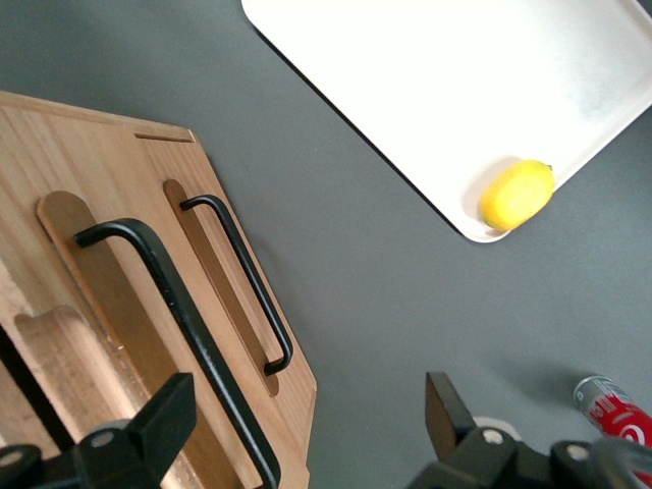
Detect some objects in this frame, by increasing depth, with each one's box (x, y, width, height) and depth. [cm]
1. wooden cabinet: [0, 94, 316, 395], 17.2 cm
2. yellow lemon: [480, 160, 74, 71], 38.5 cm
3. white tray: [242, 0, 410, 242], 40.9 cm
4. red soda can: [574, 375, 78, 113], 43.2 cm

